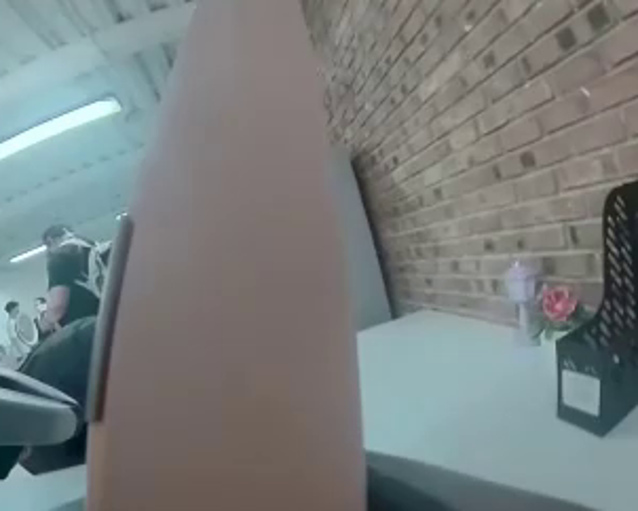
[request] Of pixel <28, 41> and pixel <396, 336>, which lies nearer to the camera?
[reply] Pixel <396, 336>.
[request] How much extra depth does pixel <358, 81> have over pixel <7, 398>? A rough figure will do.
[reply] 113 centimeters.
[request] What's the camera's distance to pixel <533, 398>? A rough figure will do.
[reply] 49 centimeters.
[request] I'm trying to figure out if pixel <39, 66> or pixel <366, 49> is closer to the camera. Which?
[reply] Pixel <366, 49>.
[request] Roughly how far is pixel <39, 66> from pixel <533, 398> in the actual scene? A rough figure will do.
[reply] 287 centimeters.
[request] distance from pixel <28, 41> to pixel <366, 49>? A rough figure will do.
[reply] 204 centimeters.
